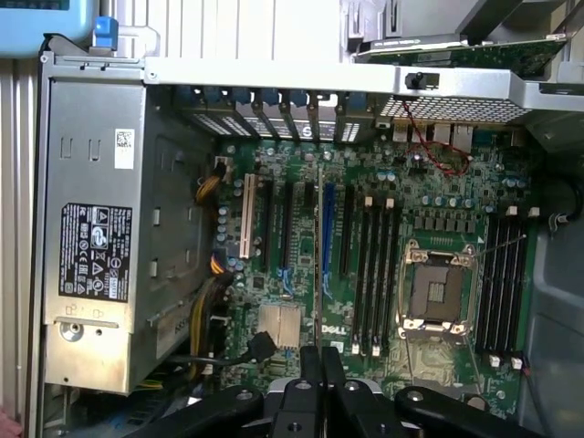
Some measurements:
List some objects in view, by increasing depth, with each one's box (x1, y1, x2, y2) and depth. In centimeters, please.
green circuit board: [358, 36, 567, 78], 29.6 cm
black cable connector: [216, 271, 235, 287], 31.8 cm
black cable connector: [212, 162, 227, 180], 32.3 cm
black cable connector: [167, 331, 277, 367], 33.0 cm
green circuit board: [215, 129, 542, 417], 35.9 cm
green motherboard: [215, 128, 542, 418], 36.5 cm

